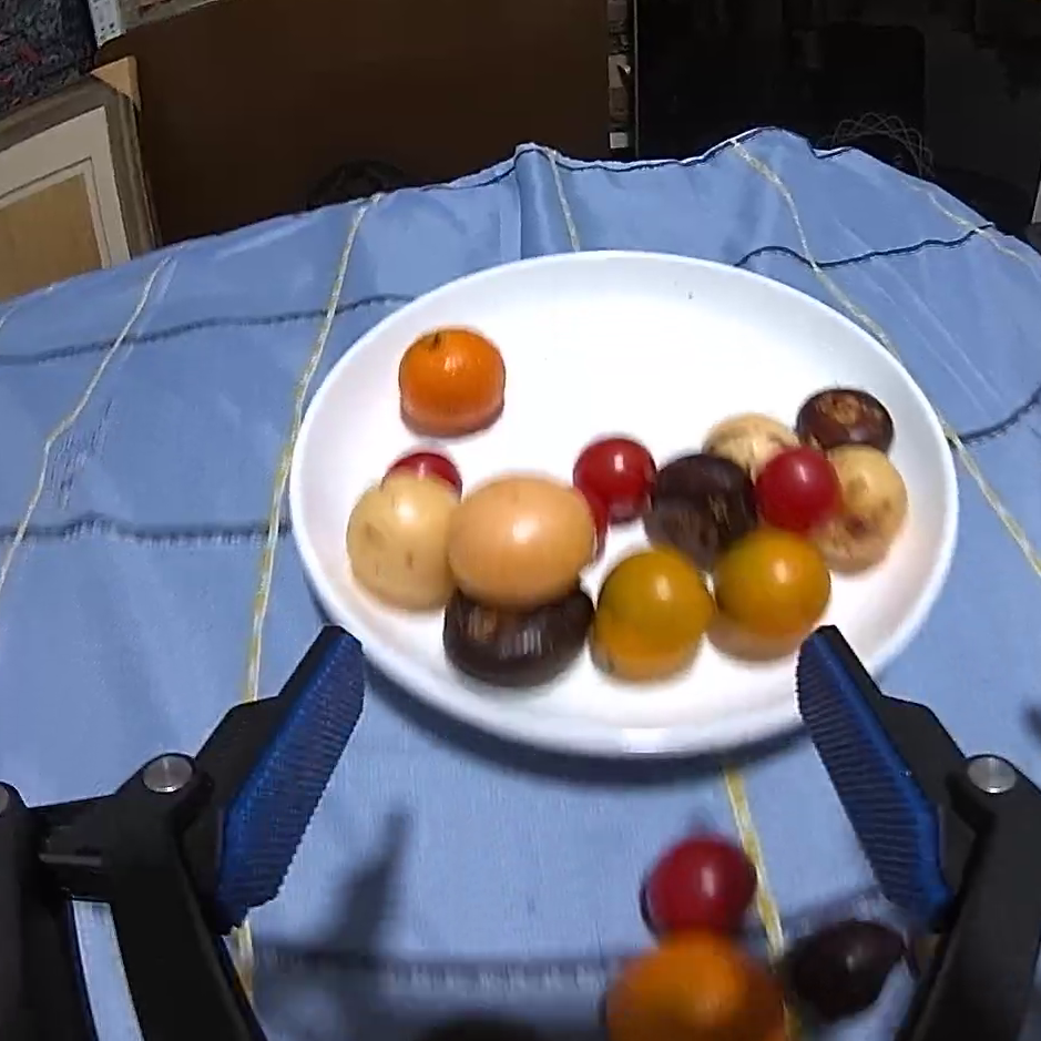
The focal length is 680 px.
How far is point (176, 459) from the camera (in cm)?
29.2
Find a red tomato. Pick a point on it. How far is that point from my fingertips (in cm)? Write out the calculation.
Where the fingertips would meet: pixel (577, 640), depth ≈ 13.1 cm
Red tomato: pixel (616, 469), depth ≈ 24.2 cm
Forward = object depth - fingertip depth = 24.2 - 13.1 = 11.1 cm
Right of the fingertips ≈ 1.4 cm
Down from the fingertips ≈ -3.2 cm
Total distance = sqrt(forward^2 + right^2 + down^2) = sqrt(11.1^2 + 1.4^2 + (-3.2)^2) = 11.6 cm
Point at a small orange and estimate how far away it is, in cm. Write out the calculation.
Pixel: (450, 375)
Edge pixels: (451, 327), (451, 435)
Apparent size = 435 - 327 = 108 px
True size ≈ 4.5 cm
Depth = focal length * true size / apparent size = 680 * 4.5 / 108 = 28.3 cm
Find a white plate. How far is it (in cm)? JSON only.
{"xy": [653, 349], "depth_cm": 32.9}
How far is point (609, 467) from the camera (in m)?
0.24
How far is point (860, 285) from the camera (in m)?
0.39
